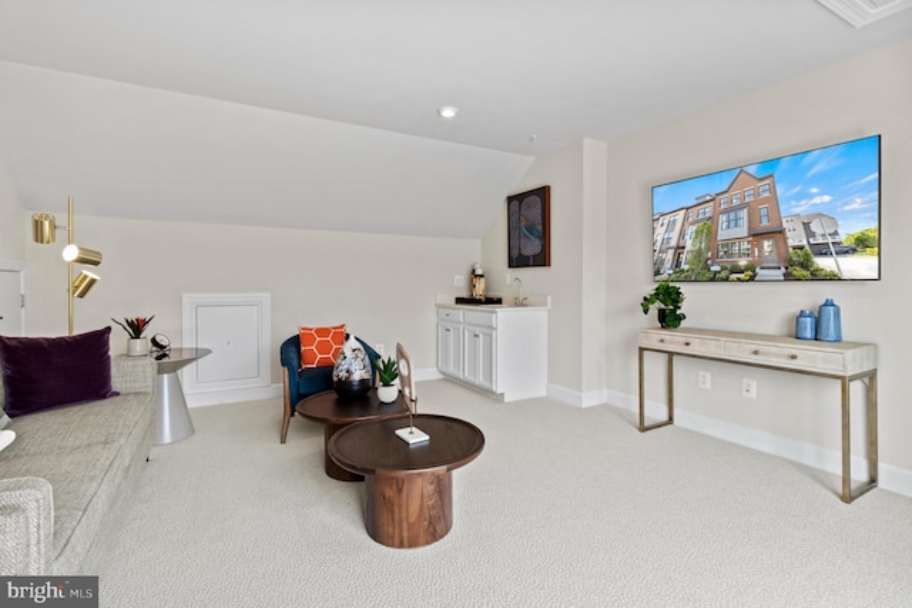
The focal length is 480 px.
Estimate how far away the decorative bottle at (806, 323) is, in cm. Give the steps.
Opposite edges: (805, 309), (805, 340)
Physical size ≈ 17.7 cm
Size in pixels = 340 - 309 = 31 px
Distance = focal length · physical size / size in pixels = 480 · 17.7 / 31 = 274.1 cm
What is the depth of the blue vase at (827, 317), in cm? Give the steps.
Opposite edges: (829, 298), (829, 342)
Physical size ≈ 24.2 cm
Size in pixels = 342 - 298 = 44 px
Distance = focal length · physical size / size in pixels = 480 · 24.2 / 44 = 264.0 cm
